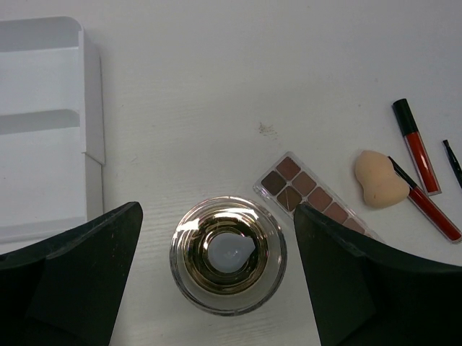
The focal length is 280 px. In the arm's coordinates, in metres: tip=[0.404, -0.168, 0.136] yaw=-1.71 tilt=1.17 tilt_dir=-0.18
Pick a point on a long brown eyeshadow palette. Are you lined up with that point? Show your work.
Long brown eyeshadow palette: pixel (289, 184)
Spot straight below the gripper: (211, 230)
Offset right in the picture: about 0.074 m
Offset up in the picture: about 0.044 m
Picture right, in the arm's axes = (cos(yaw), sin(yaw)) = (cos(-1.71), sin(-1.71)) = (-0.139, -0.990)
Picture up, in the arm's axes = (-sin(yaw), cos(yaw)) = (0.990, -0.139)
Move = offset right * picture right + offset up * picture up = 0.074 * (-0.139, -0.990) + 0.044 * (0.990, -0.139) = (0.033, -0.079) m
New position = tip + move = (0.404, -0.168) + (0.033, -0.079) = (0.437, -0.247) m
Distance to move = sqrt(0.033^2 + (-0.079)^2) = 0.086 m
Lined up (within 0.02 m)? 0.086 >= 0.02, so no
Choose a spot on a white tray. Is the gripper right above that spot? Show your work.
White tray: pixel (52, 140)
Spot straight below the gripper: (211, 230)
Offset right in the picture: about -0.152 m
Offset up in the picture: about 0.081 m
Picture right, in the arm's axes = (cos(yaw), sin(yaw)) = (cos(-1.71), sin(-1.71)) = (-0.139, -0.990)
Picture up, in the arm's axes = (-sin(yaw), cos(yaw)) = (0.990, -0.139)
Move = offset right * picture right + offset up * picture up = -0.152 * (-0.139, -0.990) + 0.081 * (0.990, -0.139) = (0.101, 0.139) m
New position = tip + move = (0.404, -0.168) + (0.101, 0.139) = (0.505, -0.029) m
Distance to move = sqrt(0.101^2 + 0.139^2) = 0.172 m
Lined up (within 0.02 m)? 0.172 >= 0.02, so no
